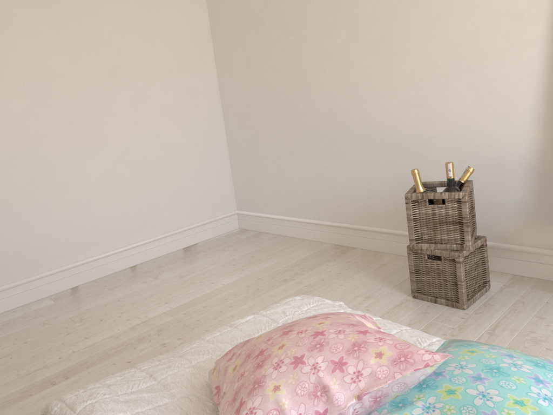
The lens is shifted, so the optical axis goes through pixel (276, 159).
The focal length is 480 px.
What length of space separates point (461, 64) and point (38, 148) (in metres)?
2.58

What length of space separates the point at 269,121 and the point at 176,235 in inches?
45.1

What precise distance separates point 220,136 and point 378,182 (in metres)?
1.55

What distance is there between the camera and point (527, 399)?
60cm

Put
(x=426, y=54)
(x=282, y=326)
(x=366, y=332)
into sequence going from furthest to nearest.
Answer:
(x=426, y=54)
(x=282, y=326)
(x=366, y=332)

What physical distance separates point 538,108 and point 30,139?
2.90 meters

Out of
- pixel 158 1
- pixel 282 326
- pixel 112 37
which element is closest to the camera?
pixel 282 326

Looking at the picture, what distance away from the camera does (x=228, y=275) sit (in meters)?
3.02

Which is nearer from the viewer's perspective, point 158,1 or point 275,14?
point 275,14

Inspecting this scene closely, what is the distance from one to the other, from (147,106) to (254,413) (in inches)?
123

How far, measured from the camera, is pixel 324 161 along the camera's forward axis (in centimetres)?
329

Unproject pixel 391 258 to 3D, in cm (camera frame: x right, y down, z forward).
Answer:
(71, 61, 294)

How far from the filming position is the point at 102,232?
333 centimetres

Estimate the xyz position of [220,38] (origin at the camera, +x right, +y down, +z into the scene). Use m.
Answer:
(-0.45, -0.99, 3.87)

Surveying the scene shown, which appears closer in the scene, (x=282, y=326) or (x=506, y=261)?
(x=282, y=326)

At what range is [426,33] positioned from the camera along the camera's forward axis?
2.59 meters

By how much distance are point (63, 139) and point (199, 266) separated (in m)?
1.24

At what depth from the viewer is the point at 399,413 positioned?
0.65 meters

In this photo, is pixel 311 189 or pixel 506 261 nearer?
pixel 506 261

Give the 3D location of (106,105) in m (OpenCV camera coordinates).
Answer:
(-1.20, -0.38, 3.35)

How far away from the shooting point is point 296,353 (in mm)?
732

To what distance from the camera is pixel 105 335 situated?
2.39 m

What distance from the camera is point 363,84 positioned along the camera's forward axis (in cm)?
295
